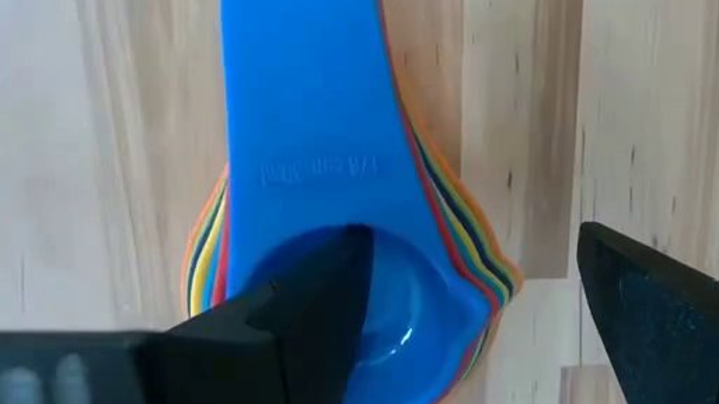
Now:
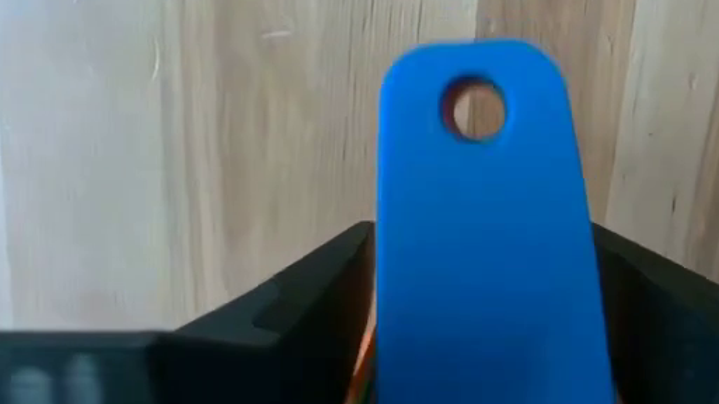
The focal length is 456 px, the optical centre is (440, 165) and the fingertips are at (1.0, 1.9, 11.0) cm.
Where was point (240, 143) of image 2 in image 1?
[149, 34]
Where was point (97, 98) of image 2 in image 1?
out of view
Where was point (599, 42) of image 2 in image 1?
out of view
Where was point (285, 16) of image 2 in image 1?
out of view
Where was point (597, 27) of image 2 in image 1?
out of view
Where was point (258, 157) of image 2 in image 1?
[166, 46]
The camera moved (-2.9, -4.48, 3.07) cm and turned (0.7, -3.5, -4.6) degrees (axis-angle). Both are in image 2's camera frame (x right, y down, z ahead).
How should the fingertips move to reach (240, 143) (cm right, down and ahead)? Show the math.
In image 1: (149, 34)
Lens distortion: small
With the camera's turn undone = (149, 34) rotated by (-0.7, 3.5, 4.6) degrees = (198, 24)
Disparity in y = 24 - 143 = -119 px
Pixels from centre = 24 - 165 = -141 px
Depth = (focal length * move down - pixels from centre * move ahead) / disparity = (456 * (-4.48) - (-141) * 3.07) / (-119) = (-2042.88 - (-432.87)) / (-119) = -1610.01 / (-119) = 13.5 cm
Right of the camera = (x - centre x) * depth / focal length = (240 - 440) * 13.5 / 456 = -5.9 cm
Down from the camera = (y - centre y) * depth / focal length = (143 - 165) * 13.5 / 456 = -0.7 cm
From the fingertips = (right, down, depth) - fingertips = (-5.9, -0.7, 13.5) - (1.0, 1.9, 11.0) = (-6.9, -2.6, 2.5) cm
Between the fingers? no
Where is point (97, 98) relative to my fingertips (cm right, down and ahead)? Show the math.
In image 1: out of view, so can't triangulate
Estimated depth ~ 12.8 cm
Right of the camera ~ -9.8 cm
Down from the camera ~ -1.9 cm
From the fingertips = (right, down, depth) - fingertips = (-9.8, -1.9, 12.8) - (1.0, 1.9, 11.0) = (-10.8, -3.8, 1.8) cm
Between the fingers? no
